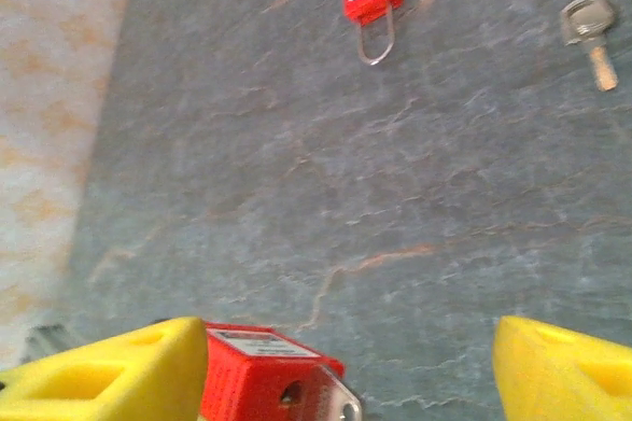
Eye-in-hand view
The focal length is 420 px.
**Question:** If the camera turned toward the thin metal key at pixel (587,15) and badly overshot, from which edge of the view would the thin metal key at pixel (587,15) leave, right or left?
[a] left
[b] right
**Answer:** a

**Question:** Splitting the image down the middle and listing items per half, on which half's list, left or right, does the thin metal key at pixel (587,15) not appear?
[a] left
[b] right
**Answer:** a

